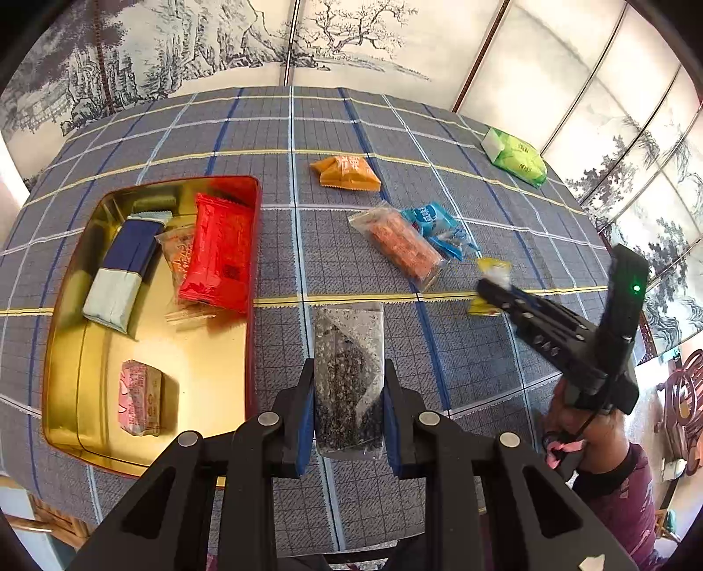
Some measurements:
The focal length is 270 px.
How far is the point at [406, 225] from me, looking through this camera (cm)? A rough figure will do.
26cm
From the camera's point of view, is the point at [151, 242] more than 10cm away? Yes or no?
yes
From this vantage point, how far off is the point at [356, 207] (cm)? A rough figure will do.
28cm
